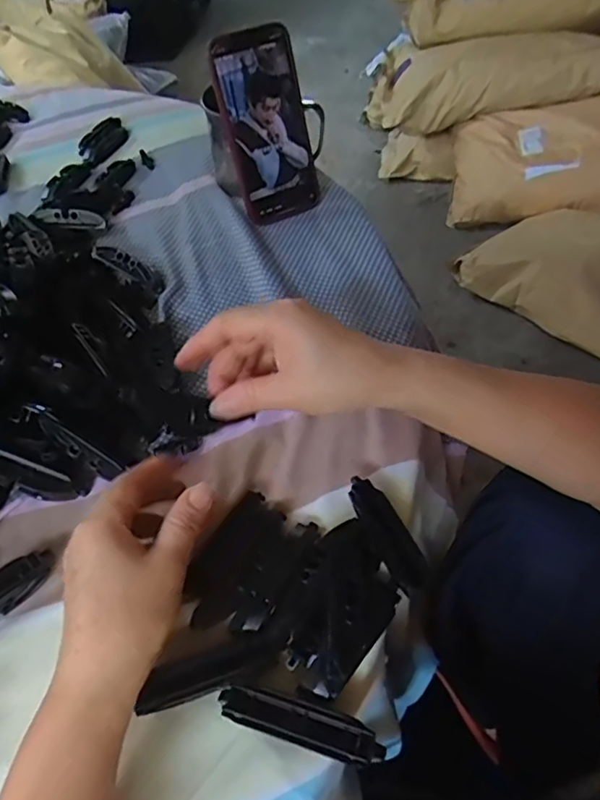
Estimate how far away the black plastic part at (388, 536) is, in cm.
34.3
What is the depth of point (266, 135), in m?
0.520
